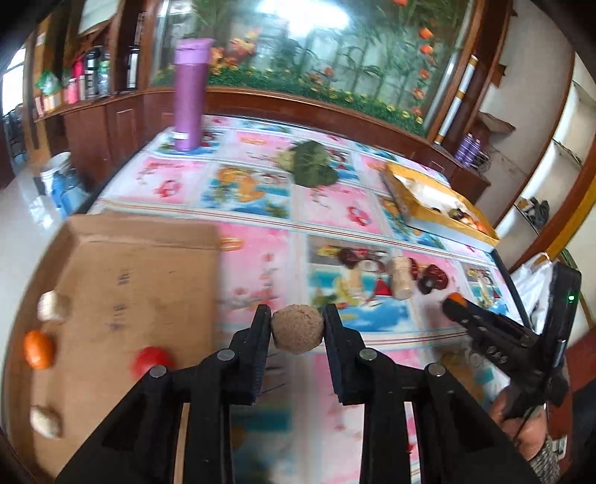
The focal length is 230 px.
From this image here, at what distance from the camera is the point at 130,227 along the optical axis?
19.9 centimetres

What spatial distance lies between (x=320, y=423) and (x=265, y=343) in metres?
0.118

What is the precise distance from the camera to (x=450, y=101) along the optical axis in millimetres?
975

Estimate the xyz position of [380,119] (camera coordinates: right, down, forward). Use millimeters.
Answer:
(502, -792, 1156)

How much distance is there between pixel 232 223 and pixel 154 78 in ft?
4.441

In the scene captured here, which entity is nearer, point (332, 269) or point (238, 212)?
point (332, 269)

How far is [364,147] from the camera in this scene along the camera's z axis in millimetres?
541

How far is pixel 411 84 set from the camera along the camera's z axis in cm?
101.2

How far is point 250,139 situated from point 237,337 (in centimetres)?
46.5

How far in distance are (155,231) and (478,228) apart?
63.9cm

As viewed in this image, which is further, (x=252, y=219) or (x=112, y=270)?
(x=252, y=219)

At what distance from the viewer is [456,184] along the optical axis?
49.24 inches

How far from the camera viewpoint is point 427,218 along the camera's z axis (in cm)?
34.6

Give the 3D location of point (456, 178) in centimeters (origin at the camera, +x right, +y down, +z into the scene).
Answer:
(107.7, -48.9, 121.3)

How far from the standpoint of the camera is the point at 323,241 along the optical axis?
0.954ft

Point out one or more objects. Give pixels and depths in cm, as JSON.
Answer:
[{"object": "tan ball", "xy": [297, 330], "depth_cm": 10.7}]

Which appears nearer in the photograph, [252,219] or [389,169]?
[252,219]

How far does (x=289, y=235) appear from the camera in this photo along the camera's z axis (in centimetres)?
28.5
